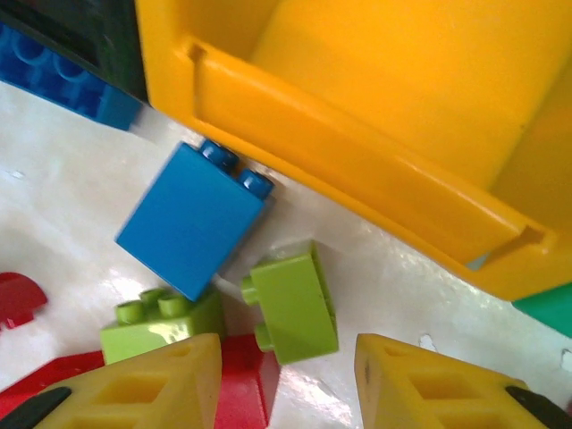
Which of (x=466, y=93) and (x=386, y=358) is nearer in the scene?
(x=386, y=358)

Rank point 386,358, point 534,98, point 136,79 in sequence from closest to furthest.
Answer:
1. point 386,358
2. point 136,79
3. point 534,98

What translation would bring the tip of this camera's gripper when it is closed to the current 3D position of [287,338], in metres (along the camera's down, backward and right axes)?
(0.001, -0.014, 0.000)

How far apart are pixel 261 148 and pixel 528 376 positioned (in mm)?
130

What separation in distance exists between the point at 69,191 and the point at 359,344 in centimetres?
12.8

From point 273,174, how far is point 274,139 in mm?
39

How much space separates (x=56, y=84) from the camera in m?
0.117

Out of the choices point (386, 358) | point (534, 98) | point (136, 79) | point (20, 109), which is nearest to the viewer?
point (386, 358)

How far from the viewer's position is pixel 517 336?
13.0 centimetres

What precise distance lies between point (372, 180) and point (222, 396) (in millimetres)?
80

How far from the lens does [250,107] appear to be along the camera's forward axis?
91 mm

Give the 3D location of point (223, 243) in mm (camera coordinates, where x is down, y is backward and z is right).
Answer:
(8, -106, -19)

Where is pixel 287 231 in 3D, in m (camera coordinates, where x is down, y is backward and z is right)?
(0.005, -0.136, 0.000)

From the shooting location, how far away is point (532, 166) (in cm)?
10.6

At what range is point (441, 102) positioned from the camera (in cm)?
12.3

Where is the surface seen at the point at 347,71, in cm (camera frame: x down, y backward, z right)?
(-5.3, -12.5, 2.2)

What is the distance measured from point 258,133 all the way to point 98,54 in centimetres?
5.1

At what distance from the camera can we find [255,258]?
13.8 centimetres

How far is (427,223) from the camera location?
0.310 feet

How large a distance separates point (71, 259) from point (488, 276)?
15.3cm

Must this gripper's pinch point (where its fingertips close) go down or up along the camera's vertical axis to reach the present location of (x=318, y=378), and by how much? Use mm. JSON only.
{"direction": "down", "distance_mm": 28}

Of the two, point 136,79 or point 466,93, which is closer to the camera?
point 136,79

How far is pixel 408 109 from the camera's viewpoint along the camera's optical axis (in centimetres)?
12.4

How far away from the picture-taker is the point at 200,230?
0.350ft

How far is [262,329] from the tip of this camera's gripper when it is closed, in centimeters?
2.2

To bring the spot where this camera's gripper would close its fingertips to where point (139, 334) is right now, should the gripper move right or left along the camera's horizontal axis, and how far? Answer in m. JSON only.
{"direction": "left", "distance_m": 0.047}

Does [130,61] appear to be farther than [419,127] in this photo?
No
